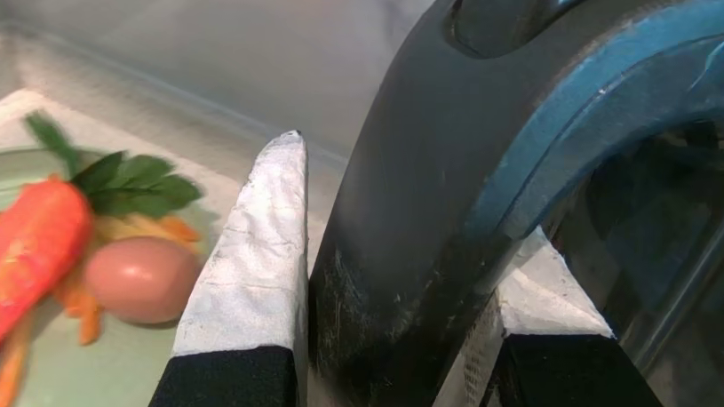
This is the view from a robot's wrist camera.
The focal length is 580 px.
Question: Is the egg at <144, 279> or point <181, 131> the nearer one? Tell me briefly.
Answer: For the egg at <144, 279> versus point <181, 131>, closer to the camera is the egg at <144, 279>.

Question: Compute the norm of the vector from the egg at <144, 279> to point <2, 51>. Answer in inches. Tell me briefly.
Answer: distance from the egg at <144, 279> to point <2, 51> is roughly 9.2 inches

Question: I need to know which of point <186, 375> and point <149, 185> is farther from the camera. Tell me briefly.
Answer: Between point <149, 185> and point <186, 375>, the one that lies farther from the camera is point <149, 185>.

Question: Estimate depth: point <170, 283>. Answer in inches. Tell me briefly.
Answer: Seen from the camera, point <170, 283> lies at a depth of 11.4 inches.

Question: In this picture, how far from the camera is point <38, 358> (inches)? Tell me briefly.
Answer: From where the picture was taken, point <38, 358> is about 11.0 inches away.

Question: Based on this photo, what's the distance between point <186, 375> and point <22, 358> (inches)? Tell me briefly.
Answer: distance from point <186, 375> to point <22, 358> is roughly 9.8 inches

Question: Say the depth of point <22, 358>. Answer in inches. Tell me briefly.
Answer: The range from the camera to point <22, 358> is 10.7 inches.

